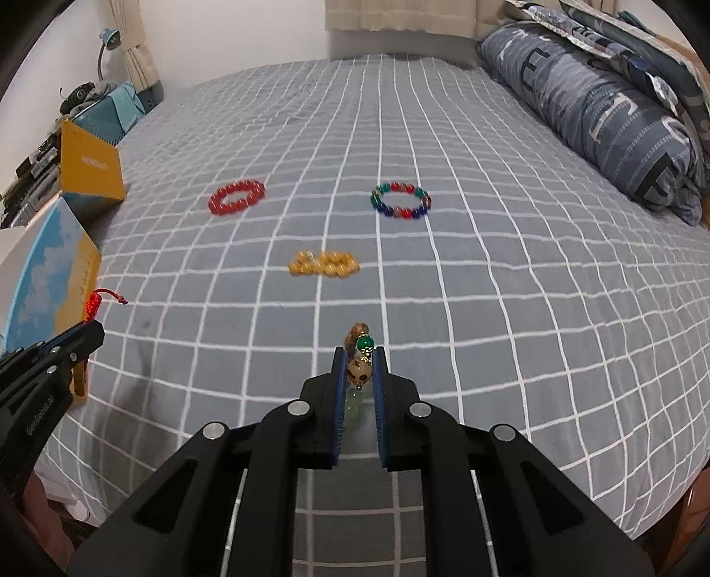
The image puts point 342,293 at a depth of 213 mm.
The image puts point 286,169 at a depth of 348 mm.
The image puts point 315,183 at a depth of 316 mm.
